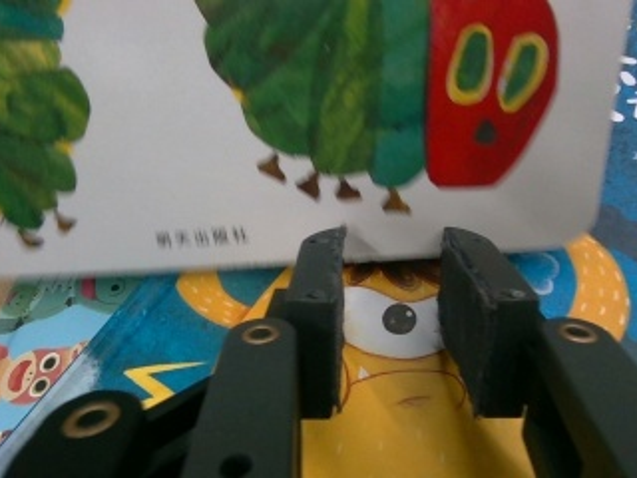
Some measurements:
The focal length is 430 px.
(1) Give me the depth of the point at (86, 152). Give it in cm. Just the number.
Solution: 11.0
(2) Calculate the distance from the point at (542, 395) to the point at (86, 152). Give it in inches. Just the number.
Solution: 4.4
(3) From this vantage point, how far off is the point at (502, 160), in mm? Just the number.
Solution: 98
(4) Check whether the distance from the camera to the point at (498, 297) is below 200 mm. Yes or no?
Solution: Yes
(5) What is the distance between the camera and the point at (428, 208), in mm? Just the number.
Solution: 105
